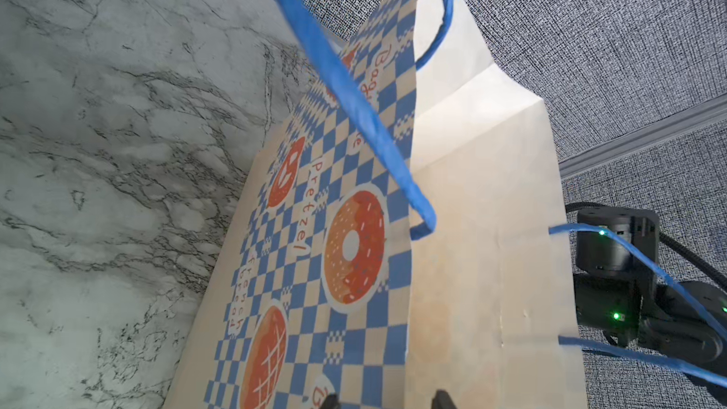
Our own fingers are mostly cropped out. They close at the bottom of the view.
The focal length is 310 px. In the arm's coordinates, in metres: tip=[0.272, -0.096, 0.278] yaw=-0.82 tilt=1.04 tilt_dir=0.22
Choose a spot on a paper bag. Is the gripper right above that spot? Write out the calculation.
Paper bag: at (308, 326)
Going straight down, the gripper lands at: (380, 402)
Gap right in the image ≈ 0.000 m
Gap up in the image ≈ 0.023 m
Image right, in the arm's axes = (cos(yaw), sin(yaw)) = (cos(-0.82), sin(-0.82)) = (0.682, -0.731)
Image up, in the arm's axes = (-sin(yaw), cos(yaw)) = (0.731, 0.682)
Move = gap right × image right + gap up × image up = 0.000 × (0.682, -0.731) + 0.023 × (0.731, 0.682) = (0.017, 0.016) m
Target = tip + move = (0.272, -0.096) + (0.017, 0.016) = (0.289, -0.080) m
Length of the move = √(0.017² + 0.016²) = 0.023 m
Lined up (within 0.02 m)? 0.023 ≥ 0.02, so no
